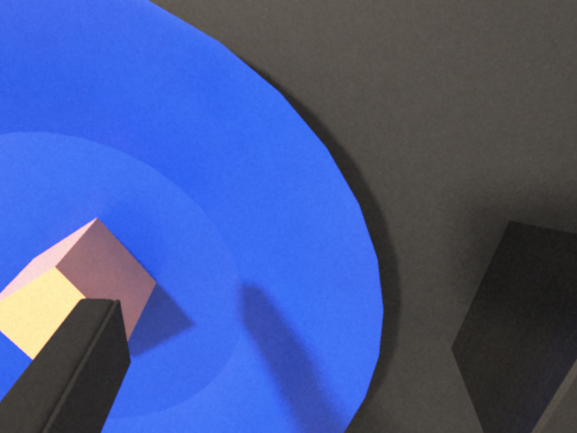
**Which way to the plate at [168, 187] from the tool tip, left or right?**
Left

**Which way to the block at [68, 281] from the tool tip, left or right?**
Left

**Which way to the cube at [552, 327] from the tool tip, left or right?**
Right

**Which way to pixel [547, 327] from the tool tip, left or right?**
Right

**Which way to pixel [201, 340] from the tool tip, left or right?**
Left

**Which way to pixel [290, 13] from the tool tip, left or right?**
Left

